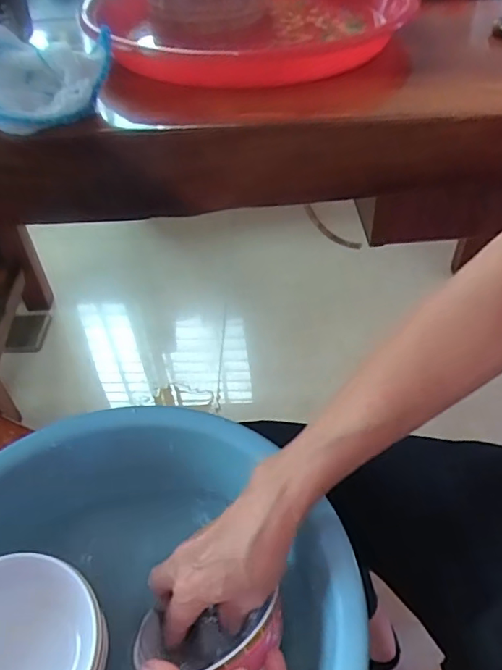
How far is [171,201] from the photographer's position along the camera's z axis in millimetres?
427

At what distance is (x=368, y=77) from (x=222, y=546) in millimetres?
381

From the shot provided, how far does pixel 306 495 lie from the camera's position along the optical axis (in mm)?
328

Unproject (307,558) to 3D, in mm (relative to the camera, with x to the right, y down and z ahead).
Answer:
(40, 157, 367)

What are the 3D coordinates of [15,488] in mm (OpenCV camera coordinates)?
(-187, 123, 424)

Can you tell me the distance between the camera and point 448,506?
40.2 centimetres

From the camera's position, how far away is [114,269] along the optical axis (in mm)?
1356

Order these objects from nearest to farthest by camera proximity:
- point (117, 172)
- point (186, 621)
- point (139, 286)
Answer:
1. point (186, 621)
2. point (117, 172)
3. point (139, 286)

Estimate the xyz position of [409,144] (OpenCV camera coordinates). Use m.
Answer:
(0.116, -0.139, 0.399)

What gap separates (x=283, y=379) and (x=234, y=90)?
86.7 centimetres

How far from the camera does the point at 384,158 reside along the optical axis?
1.333 feet

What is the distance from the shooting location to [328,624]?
1.118 feet

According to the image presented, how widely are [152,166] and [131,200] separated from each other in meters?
0.04

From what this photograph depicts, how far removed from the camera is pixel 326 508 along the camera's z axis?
37.4 cm

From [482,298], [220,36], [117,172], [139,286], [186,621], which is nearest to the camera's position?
[482,298]

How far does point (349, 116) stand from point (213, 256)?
3.072 feet

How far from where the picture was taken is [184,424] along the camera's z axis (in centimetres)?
43.8

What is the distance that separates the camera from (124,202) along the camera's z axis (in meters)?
0.43

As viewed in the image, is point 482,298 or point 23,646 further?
point 23,646

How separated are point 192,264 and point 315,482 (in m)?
1.06

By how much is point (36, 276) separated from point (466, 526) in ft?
3.98

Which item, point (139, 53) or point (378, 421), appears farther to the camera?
point (139, 53)

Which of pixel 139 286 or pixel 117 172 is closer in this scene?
pixel 117 172
